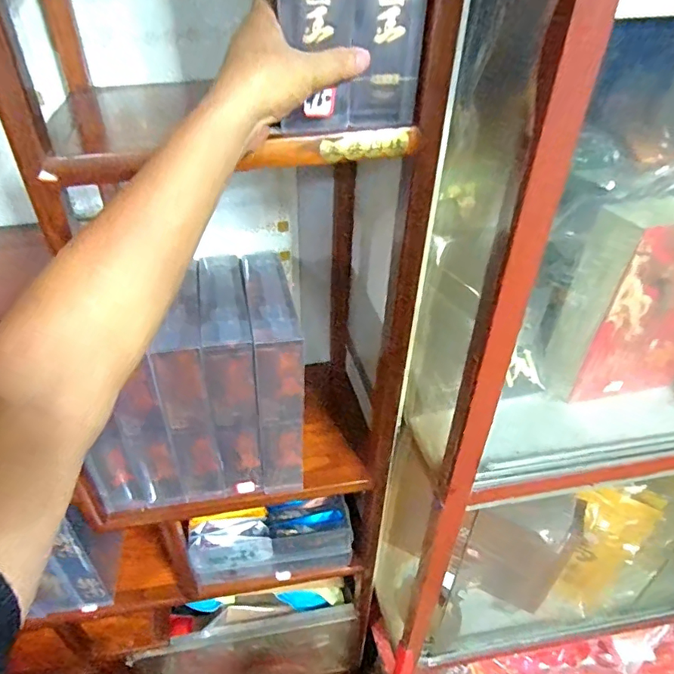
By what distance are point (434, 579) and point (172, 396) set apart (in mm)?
429

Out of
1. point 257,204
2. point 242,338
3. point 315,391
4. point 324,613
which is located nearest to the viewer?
point 242,338

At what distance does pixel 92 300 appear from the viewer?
0.278 metres

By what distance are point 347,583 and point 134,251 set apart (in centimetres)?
95.4

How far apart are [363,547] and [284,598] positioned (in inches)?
12.00

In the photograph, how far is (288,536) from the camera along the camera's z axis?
79.2 centimetres

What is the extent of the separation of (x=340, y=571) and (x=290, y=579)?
0.094 metres

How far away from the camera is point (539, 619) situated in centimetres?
92.7

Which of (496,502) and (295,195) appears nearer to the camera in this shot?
(496,502)

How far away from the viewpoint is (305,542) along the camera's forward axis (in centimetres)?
80.8

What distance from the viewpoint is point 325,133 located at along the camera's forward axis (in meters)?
0.431

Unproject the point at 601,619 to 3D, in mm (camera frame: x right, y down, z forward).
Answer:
(515, 558, 952)

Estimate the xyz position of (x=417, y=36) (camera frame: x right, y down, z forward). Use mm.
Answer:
(60, -232, 406)

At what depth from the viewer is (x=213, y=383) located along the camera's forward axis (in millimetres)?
571

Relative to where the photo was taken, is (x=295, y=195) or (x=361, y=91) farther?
(x=295, y=195)

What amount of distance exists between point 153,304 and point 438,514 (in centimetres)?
43.7

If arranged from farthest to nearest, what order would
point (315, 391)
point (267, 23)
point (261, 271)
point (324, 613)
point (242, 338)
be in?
1. point (324, 613)
2. point (315, 391)
3. point (261, 271)
4. point (242, 338)
5. point (267, 23)

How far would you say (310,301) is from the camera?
870 millimetres

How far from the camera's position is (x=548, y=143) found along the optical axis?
0.341 meters

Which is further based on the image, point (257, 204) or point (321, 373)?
point (321, 373)

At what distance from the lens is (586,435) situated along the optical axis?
62.6cm

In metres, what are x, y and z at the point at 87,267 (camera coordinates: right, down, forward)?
(-0.148, -0.040, 0.279)

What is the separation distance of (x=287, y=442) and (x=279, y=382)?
10.5cm
